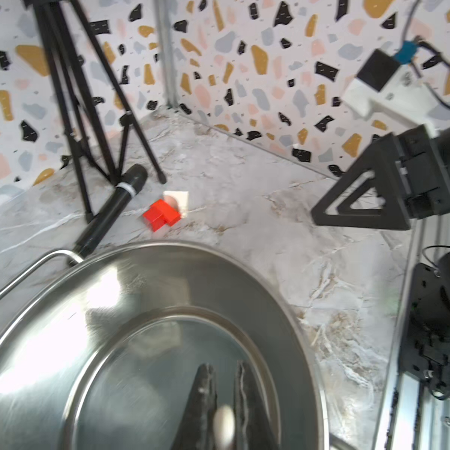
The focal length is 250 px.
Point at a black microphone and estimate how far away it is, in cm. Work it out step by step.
Pixel: (131, 183)
Endpoints: (80, 255), (143, 167)
Size in the image = √((143 - 80)² + (255 - 167)²) = 108 px
True size ≈ 20.3 cm
Depth = focal length · true size / size in the image = 250 · 20.3 / 108 = 47.0 cm
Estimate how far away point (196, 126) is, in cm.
69.4
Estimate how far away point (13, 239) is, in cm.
45.4
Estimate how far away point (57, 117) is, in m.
0.542
